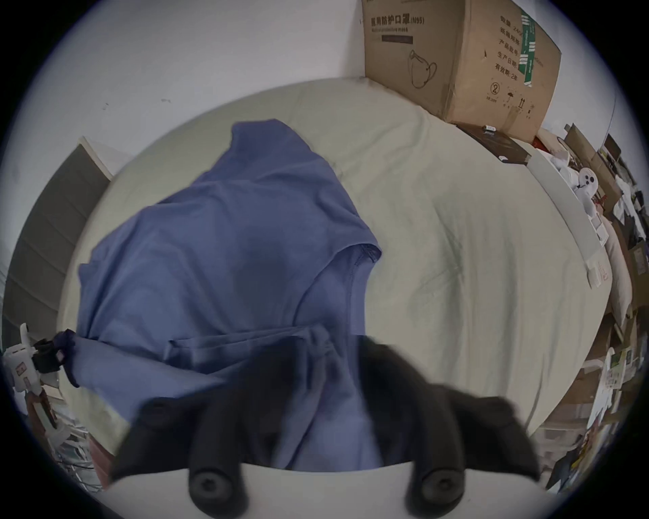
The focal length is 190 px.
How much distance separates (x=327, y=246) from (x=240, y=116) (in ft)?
1.777

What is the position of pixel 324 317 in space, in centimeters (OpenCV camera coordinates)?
(0.0, 4.8, 15.4)

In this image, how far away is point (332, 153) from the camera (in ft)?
0.869

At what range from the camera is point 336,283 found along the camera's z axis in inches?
6.59

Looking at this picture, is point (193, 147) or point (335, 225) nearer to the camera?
point (335, 225)

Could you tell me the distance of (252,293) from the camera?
170mm

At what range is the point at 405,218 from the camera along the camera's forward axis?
19.9cm

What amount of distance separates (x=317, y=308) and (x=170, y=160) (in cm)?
56.1

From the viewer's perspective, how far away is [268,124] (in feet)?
0.967

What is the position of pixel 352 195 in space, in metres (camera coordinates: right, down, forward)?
(0.034, -0.078, 0.220)

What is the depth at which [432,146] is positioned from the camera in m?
0.267

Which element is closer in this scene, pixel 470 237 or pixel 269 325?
pixel 269 325

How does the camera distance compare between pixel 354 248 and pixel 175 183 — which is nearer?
pixel 354 248

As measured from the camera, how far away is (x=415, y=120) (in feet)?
1.057

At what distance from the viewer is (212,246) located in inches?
7.80

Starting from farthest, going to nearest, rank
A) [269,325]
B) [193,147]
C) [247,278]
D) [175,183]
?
1. [193,147]
2. [175,183]
3. [247,278]
4. [269,325]

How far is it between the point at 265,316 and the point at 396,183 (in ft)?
0.712

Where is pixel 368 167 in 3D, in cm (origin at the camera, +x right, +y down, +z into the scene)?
(6.2, -12.9, 24.3)

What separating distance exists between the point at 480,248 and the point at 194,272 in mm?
324

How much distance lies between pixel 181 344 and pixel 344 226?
205 millimetres

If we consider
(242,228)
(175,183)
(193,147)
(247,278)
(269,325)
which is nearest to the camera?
(269,325)

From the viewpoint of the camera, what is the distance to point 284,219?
20.2 cm
